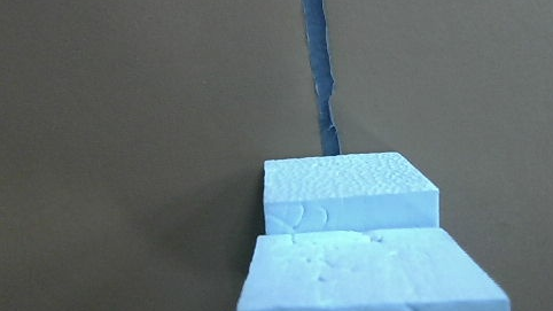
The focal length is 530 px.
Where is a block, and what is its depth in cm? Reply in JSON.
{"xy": [389, 304], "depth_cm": 12.3}
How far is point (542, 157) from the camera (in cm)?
24.7
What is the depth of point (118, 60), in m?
0.225
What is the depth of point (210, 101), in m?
0.230
